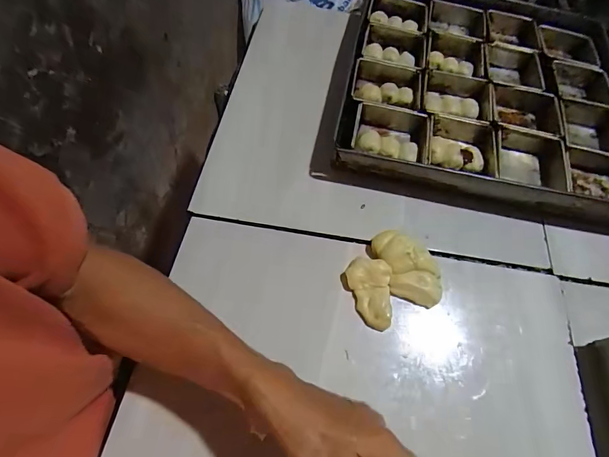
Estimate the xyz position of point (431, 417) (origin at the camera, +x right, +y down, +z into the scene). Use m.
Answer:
(0.170, 0.247, 0.481)

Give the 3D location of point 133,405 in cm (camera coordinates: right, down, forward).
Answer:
(-16.8, 17.4, 38.8)

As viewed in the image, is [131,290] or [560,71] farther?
[560,71]

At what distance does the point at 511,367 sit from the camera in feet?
1.491

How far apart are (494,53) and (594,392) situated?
56.3 centimetres

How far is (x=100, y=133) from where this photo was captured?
2.750ft

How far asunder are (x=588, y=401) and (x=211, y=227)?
50.5 cm

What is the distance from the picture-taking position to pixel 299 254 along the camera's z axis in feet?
1.648

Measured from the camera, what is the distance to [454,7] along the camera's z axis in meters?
0.665

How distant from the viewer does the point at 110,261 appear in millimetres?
336

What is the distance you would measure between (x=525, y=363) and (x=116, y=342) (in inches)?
18.21

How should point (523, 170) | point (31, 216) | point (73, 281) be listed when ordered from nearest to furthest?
point (31, 216) → point (73, 281) → point (523, 170)

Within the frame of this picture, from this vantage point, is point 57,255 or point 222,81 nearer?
point 57,255

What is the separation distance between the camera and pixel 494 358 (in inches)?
18.29

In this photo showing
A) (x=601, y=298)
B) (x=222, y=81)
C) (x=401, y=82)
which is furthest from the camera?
(x=222, y=81)

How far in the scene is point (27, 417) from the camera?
28.5 cm

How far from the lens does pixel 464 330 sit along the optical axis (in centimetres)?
48.2

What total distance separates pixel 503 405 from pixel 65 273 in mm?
503

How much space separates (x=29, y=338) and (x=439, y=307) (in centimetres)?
44.2

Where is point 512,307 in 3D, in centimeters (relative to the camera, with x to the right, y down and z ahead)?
(27.4, 10.2, 45.7)

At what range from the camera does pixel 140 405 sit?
1.277 ft

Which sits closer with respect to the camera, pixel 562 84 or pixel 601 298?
pixel 601 298

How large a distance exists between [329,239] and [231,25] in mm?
1283
